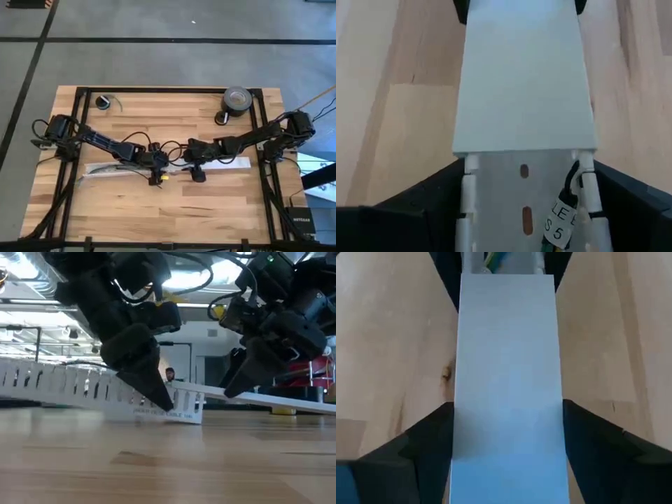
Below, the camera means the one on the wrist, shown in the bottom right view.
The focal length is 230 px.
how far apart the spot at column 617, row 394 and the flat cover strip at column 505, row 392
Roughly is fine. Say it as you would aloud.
nine centimetres
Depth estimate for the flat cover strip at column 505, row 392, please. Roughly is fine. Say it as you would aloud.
ten centimetres
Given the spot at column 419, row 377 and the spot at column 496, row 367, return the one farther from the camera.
the spot at column 419, row 377
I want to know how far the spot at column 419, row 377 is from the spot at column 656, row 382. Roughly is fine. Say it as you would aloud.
fifteen centimetres
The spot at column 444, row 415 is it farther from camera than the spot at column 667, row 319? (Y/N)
N
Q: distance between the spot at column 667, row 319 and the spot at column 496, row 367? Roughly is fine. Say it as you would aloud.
fourteen centimetres
